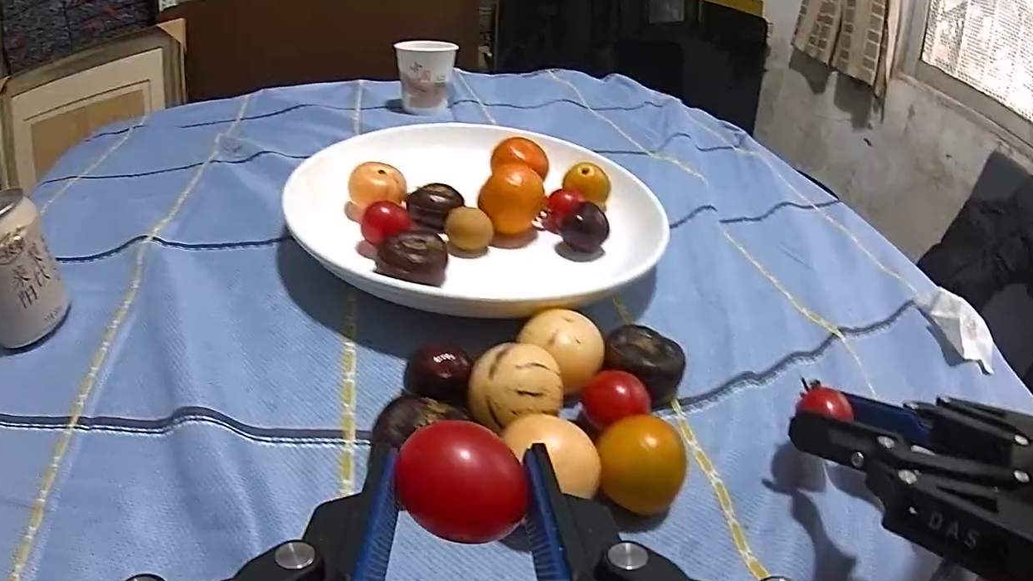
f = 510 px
If someone wrongly assumed the red tomato at pixel (459, 478) and the dark fruit at pixel (639, 351) were equally far from the camera, would they overestimate or underestimate how big the dark fruit at pixel (639, 351) is compared with the red tomato at pixel (459, 478)?

underestimate

For the red tomato at pixel (459, 478) and the paper cup to be equally far from the camera by moving only the paper cup, should the paper cup go away from the camera or toward the camera?

toward the camera

If a robot asked for the leftmost of the dark fruit at pixel (639, 351) and the red tomato at pixel (459, 478) picked the dark fruit at pixel (639, 351), did it make a mistake?

yes

When the paper cup is spotted before the dark fruit at pixel (639, 351) during a straight side-to-side glance across the photo, toward which side, right or left, is the glance moving?

right

